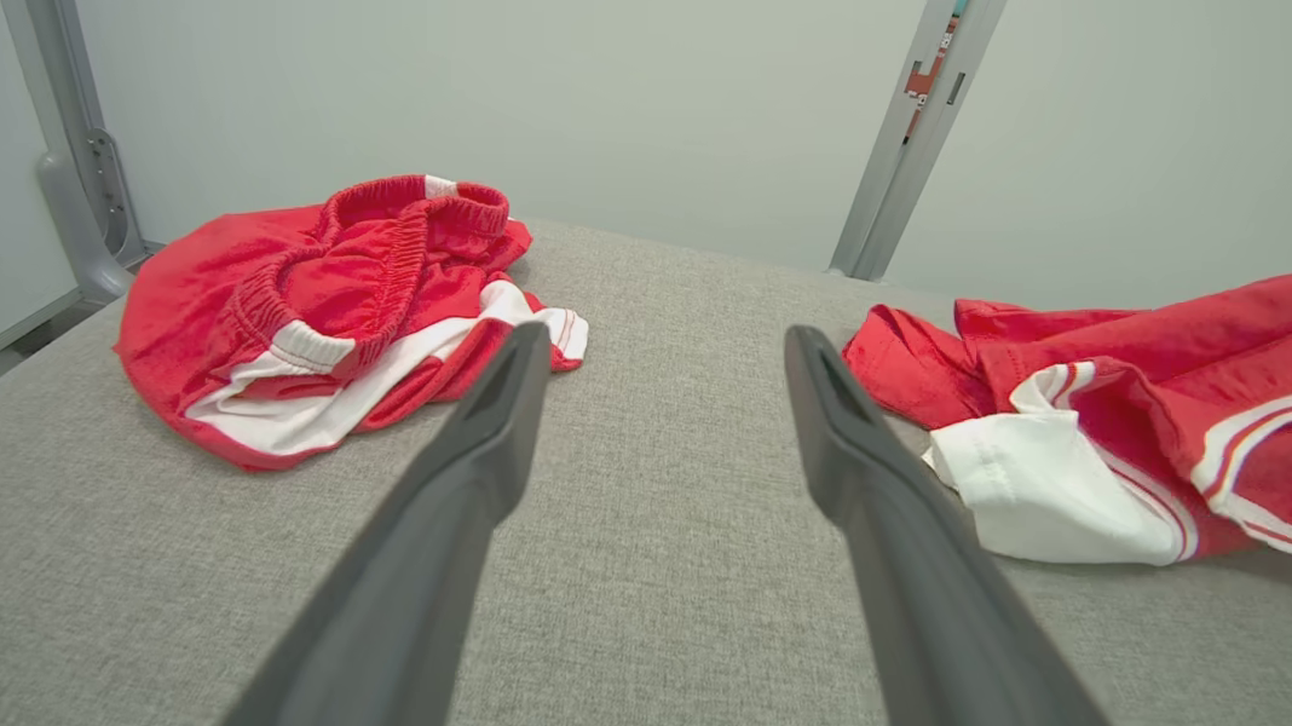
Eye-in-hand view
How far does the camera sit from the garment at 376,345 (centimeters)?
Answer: 22.6
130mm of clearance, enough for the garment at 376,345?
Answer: No.
